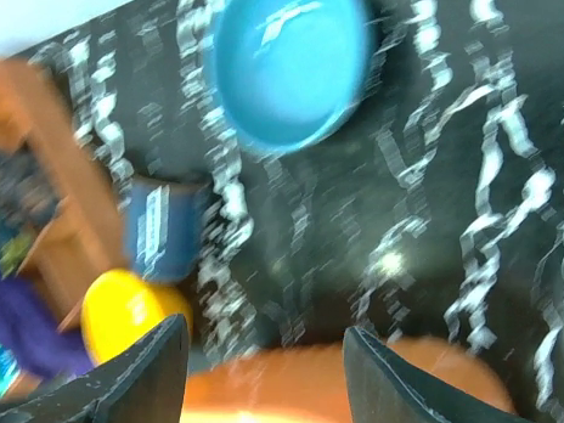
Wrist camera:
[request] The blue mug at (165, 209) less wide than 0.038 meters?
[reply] Nope.
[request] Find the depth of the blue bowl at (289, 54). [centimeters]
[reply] About 32.4 centimeters.
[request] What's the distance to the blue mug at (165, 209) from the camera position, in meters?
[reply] About 0.363 meters.
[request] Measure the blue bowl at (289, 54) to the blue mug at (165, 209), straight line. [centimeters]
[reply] About 14.3 centimeters.
